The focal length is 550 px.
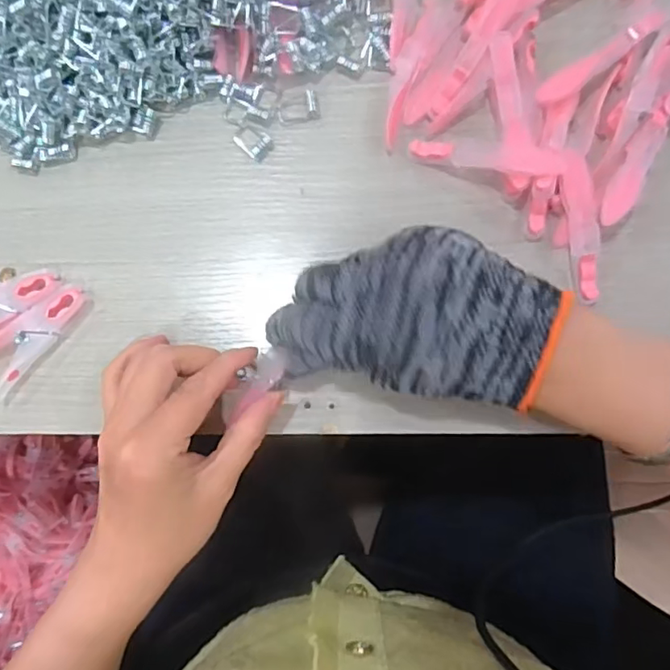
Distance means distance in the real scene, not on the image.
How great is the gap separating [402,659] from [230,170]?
0.284 meters

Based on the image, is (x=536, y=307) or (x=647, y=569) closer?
(x=536, y=307)

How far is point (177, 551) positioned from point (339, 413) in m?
0.111

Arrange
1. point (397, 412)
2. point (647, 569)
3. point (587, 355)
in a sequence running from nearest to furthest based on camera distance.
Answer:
point (587, 355) → point (397, 412) → point (647, 569)

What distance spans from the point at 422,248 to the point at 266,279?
0.103m

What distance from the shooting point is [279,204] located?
1.063 ft

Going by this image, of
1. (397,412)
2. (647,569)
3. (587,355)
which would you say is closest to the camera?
(587,355)

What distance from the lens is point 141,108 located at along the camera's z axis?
32.5cm

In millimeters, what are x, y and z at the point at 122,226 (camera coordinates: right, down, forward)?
(-128, -64, 323)

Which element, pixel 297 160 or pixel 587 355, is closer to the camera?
pixel 587 355

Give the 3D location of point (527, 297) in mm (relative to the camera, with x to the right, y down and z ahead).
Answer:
(83, -15, 255)

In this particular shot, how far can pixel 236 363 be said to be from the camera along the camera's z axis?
27.5 centimetres

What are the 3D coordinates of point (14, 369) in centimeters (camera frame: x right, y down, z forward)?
(-18.7, 2.0, 30.1)

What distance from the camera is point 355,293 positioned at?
243 millimetres

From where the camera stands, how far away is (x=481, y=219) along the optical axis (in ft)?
1.052

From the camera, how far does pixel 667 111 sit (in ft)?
1.011

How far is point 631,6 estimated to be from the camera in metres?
0.324

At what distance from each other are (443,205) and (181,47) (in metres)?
0.172

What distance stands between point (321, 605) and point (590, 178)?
282 mm

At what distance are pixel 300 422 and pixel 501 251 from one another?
145mm

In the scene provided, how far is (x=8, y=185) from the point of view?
33.0cm

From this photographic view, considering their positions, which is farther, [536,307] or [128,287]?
[128,287]

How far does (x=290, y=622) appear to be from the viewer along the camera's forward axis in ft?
1.067
